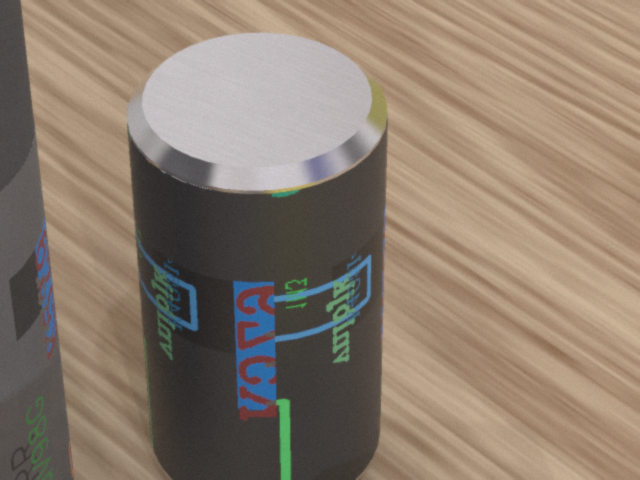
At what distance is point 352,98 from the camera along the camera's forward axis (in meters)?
0.52

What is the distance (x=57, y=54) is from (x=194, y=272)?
250mm

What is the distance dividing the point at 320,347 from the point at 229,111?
0.221ft

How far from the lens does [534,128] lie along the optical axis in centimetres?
71.6

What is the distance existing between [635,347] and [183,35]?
223mm

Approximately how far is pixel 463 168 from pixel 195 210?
0.681ft

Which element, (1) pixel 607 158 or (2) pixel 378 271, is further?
(1) pixel 607 158

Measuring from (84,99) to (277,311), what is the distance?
22.8 centimetres

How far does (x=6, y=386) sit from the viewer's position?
1.567 ft

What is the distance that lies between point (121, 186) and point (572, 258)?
15.2 centimetres

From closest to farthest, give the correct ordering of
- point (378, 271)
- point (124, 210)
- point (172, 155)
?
point (172, 155) < point (378, 271) < point (124, 210)

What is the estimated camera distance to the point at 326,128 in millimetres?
511

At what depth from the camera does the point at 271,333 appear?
529 millimetres

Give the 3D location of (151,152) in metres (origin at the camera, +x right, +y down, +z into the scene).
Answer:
(-0.041, -0.022, 0.509)

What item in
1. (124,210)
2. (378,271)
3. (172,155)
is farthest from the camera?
(124,210)

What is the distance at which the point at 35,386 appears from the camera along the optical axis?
48.9 cm

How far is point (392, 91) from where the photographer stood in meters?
0.73

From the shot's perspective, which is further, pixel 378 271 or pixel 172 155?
pixel 378 271

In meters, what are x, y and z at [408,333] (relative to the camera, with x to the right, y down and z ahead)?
(0.027, 0.029, 0.635)

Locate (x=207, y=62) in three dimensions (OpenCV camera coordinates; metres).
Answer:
(-0.029, -0.046, 0.533)

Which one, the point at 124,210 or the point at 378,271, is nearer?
the point at 378,271

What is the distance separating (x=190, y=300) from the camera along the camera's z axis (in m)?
0.53

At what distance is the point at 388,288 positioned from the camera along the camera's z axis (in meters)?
0.65
